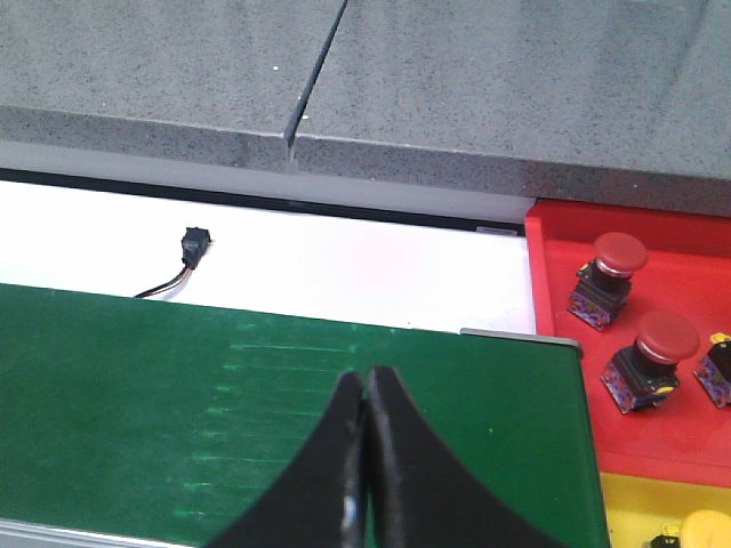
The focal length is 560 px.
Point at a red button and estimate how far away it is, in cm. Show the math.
Position in the image: (620, 250)
Endpoints: (604, 234), (638, 269)
Span in pixels = sqrt((638 - 604)^2 + (269 - 234)^2) = 49 px
Real span ≈ 3.5 cm
Distance from the camera = focal length * real span / span in pixels = 560 * 3.5 / 49 = 40.0 cm
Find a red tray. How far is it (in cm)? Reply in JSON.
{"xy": [679, 440], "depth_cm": 38.5}
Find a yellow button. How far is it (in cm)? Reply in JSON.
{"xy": [706, 528], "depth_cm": 27.6}
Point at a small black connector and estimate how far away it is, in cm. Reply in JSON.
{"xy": [197, 239], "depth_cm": 49.3}
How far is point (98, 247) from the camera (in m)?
0.501
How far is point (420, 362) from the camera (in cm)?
34.6
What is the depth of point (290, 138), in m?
0.472
